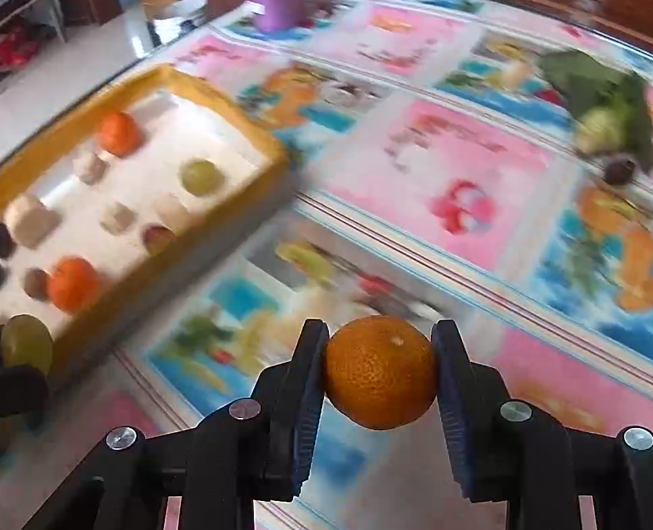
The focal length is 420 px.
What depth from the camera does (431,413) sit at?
0.586 feet

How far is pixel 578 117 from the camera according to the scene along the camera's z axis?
0.857 feet

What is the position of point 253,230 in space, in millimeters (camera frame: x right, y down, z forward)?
(-45, -21, 253)

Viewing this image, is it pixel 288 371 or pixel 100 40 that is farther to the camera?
pixel 100 40

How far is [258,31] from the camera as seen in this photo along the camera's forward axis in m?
0.433

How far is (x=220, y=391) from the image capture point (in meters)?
0.198

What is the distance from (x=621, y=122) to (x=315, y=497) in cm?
30.5

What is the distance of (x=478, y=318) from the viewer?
0.662 ft

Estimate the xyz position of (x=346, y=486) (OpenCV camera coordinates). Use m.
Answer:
(0.006, 0.098, 0.165)

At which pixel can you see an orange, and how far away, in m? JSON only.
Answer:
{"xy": [381, 372], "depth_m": 0.099}

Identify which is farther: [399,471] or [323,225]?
[323,225]

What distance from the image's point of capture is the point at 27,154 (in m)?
0.272

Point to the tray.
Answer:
(270, 161)

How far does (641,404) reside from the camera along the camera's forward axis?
15.8 centimetres

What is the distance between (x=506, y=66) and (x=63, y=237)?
16.27 inches

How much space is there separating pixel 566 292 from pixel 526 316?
3.1cm

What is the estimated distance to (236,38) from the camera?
0.431m

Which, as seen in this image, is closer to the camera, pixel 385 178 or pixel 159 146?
pixel 385 178

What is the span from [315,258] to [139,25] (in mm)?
3410
